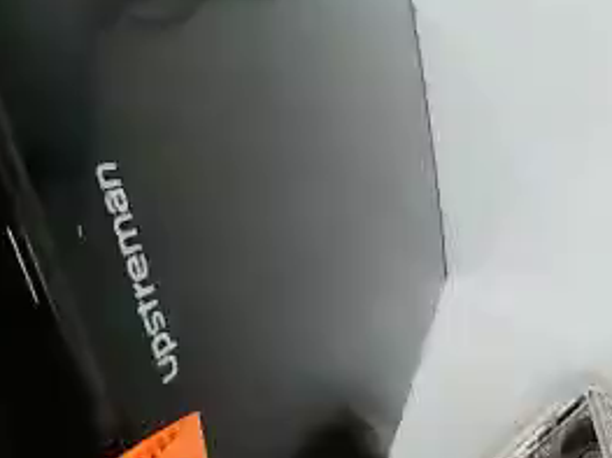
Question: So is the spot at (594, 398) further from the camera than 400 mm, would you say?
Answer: yes

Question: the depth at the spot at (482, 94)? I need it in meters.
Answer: Depth: 0.843 m.

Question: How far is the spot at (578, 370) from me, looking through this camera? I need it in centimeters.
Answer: I'd estimate 86.2 cm.

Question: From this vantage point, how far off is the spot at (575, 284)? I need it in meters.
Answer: About 0.844 m from the camera.

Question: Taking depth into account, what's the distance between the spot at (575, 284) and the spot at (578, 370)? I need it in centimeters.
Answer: Somewhere around 15.5 cm.

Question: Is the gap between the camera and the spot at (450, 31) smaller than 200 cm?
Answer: yes

